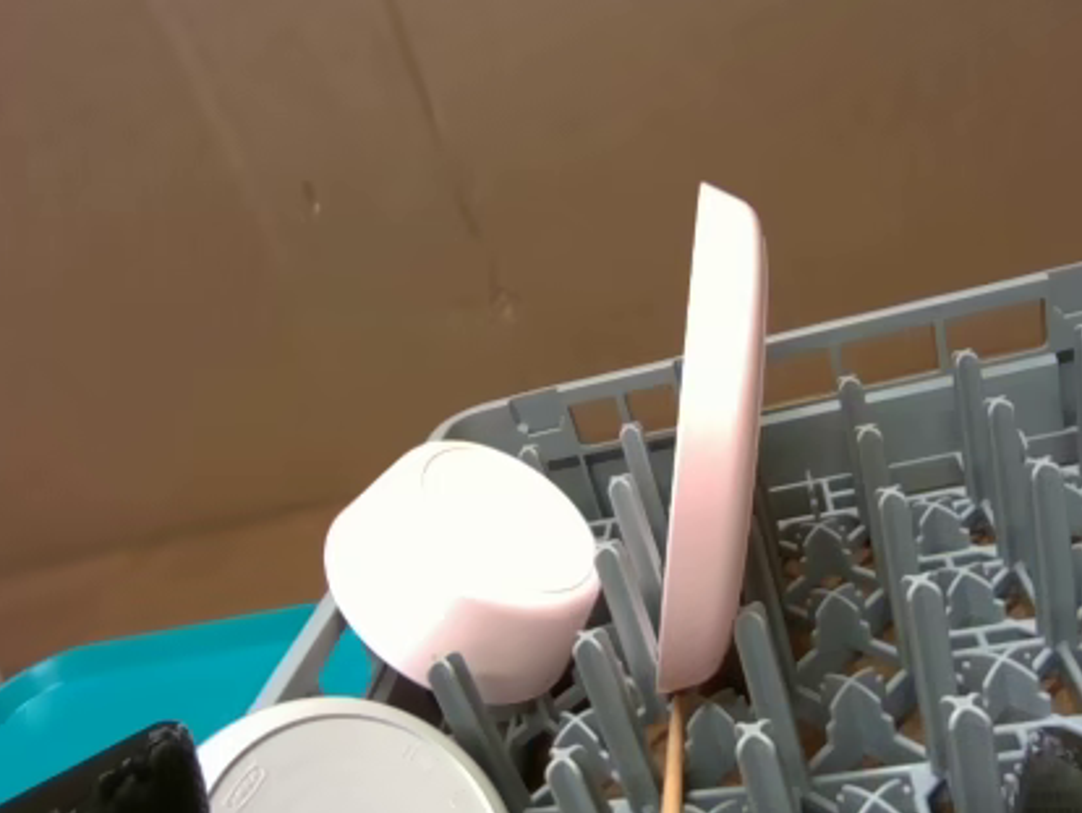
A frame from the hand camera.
Grasp planning: width of the plate at <717, 437>?
Answer:
~22 mm
What's the span of the plate at <717, 437> along its longest direction?
Answer:
~154 mm
How far does the plate at <717, 437> lie from the point of view of this shot?
Answer:
~234 mm
